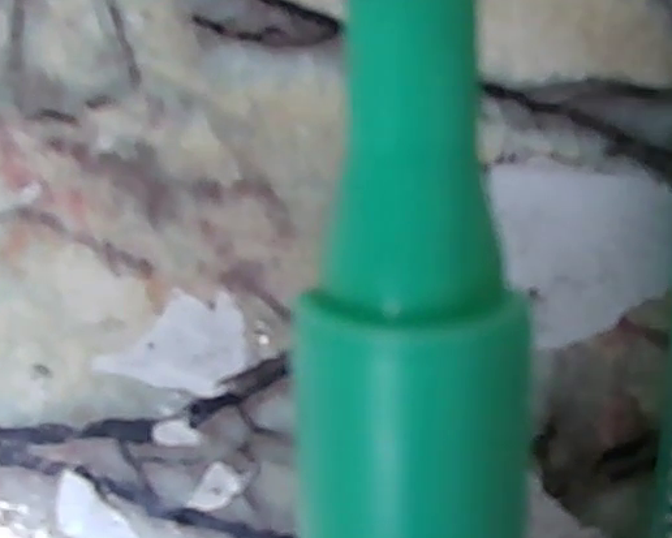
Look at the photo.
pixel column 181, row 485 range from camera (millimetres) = 117
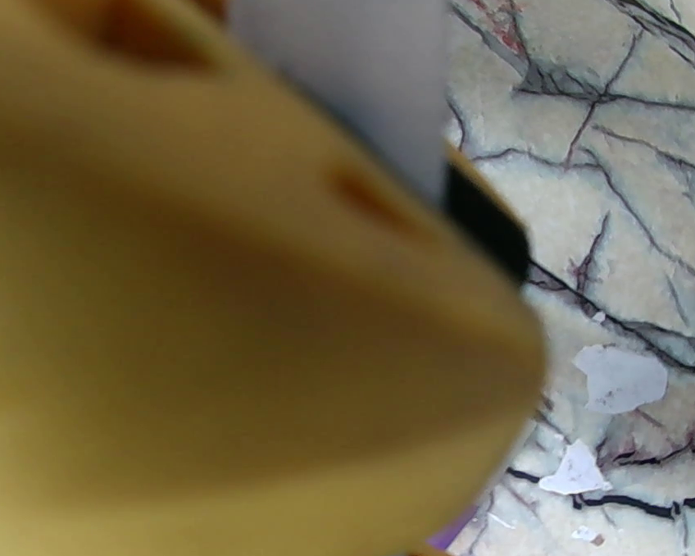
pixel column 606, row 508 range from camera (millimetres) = 166
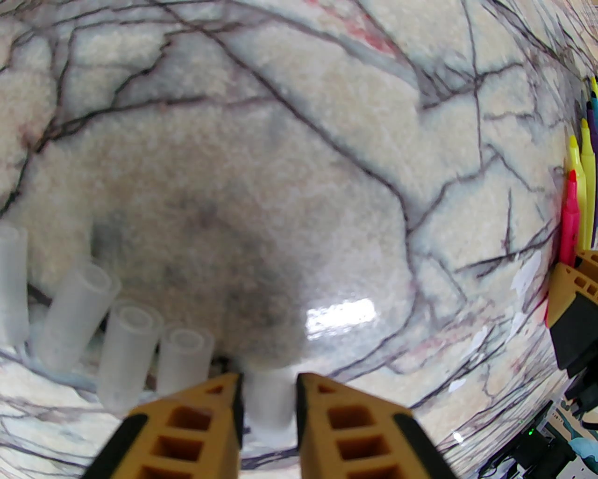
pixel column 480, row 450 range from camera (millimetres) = 207
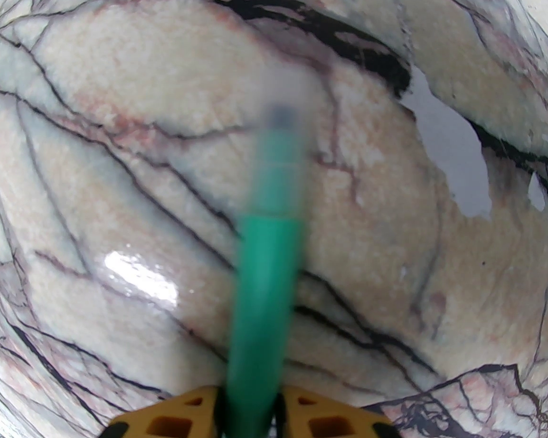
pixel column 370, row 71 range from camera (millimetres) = 79
